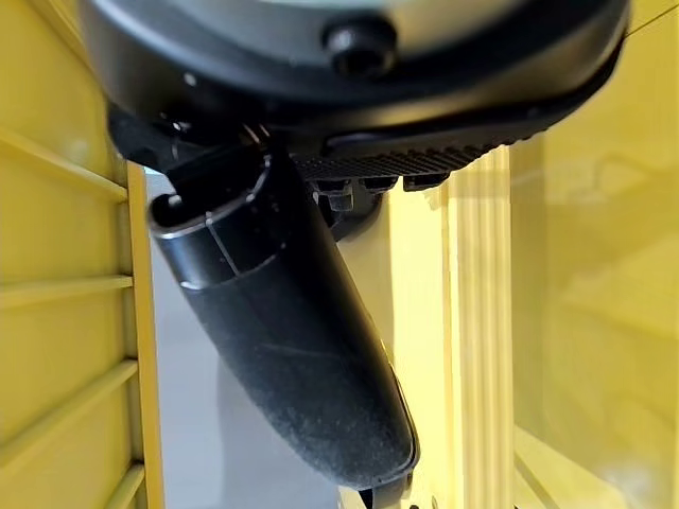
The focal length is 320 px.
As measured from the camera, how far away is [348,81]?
0.152 ft

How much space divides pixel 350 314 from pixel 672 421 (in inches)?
22.18

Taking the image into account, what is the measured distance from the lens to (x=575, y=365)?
52.2cm

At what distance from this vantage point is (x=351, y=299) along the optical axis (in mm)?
71

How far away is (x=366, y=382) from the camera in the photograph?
73mm

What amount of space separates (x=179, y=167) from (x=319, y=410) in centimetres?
5.7

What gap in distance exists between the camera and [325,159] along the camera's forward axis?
7.0cm

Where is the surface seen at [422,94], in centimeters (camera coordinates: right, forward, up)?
(1.3, 5.0, 2.6)

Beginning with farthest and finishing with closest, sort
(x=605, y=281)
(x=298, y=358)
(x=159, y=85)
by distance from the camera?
(x=605, y=281)
(x=298, y=358)
(x=159, y=85)

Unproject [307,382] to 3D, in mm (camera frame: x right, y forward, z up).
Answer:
(-7, 69, -25)

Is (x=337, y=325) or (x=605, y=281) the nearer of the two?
(x=337, y=325)

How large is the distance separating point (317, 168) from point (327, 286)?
0.098 ft

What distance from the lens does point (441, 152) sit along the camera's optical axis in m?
0.071

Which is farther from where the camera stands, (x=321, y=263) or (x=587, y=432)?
(x=587, y=432)

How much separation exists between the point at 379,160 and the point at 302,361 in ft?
0.158

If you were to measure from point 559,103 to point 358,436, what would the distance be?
8.0cm

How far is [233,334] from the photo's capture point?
0.064 meters

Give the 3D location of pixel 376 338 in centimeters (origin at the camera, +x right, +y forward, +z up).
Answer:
(0.9, 7.8, -1.8)

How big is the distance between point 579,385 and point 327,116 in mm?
643

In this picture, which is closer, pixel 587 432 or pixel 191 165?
pixel 191 165

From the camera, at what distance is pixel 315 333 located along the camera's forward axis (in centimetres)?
6.6

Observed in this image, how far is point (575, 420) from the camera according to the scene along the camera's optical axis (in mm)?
523

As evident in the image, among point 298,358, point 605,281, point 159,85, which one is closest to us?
point 159,85
